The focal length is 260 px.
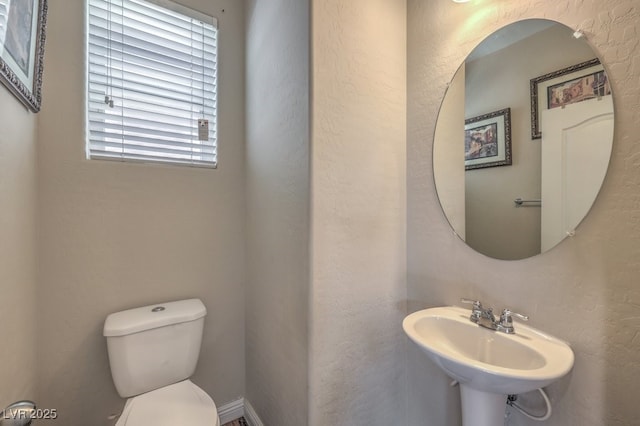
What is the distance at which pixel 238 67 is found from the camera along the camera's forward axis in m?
1.66

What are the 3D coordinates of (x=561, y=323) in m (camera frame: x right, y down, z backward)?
(0.78, 0.36, -0.85)

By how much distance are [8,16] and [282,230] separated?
43.6 inches

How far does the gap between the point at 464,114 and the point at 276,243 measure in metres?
1.02

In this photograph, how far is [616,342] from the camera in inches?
29.7

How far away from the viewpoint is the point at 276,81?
1277 millimetres

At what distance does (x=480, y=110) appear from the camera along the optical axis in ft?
3.59

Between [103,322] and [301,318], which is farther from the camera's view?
[103,322]

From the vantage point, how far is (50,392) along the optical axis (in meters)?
1.19

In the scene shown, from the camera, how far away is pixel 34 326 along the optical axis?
1122mm

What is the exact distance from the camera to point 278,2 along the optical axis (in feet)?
4.10

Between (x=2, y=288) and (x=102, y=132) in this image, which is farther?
(x=102, y=132)

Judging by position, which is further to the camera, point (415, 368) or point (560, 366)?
point (415, 368)

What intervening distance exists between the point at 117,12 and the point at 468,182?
1.89m

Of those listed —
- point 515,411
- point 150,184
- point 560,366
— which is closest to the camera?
point 560,366

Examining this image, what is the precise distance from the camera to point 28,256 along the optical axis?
106cm

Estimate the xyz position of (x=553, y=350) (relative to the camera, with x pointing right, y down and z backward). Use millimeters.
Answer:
(705, 415, -798)

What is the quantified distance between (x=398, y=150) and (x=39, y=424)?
6.67ft

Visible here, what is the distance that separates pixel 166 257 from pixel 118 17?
1.25 meters

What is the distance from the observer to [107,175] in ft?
4.29

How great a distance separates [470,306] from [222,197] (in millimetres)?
1403

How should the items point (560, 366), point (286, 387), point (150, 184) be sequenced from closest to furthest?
point (560, 366) → point (286, 387) → point (150, 184)

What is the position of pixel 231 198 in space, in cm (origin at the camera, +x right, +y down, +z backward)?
(-55, -9, -163)
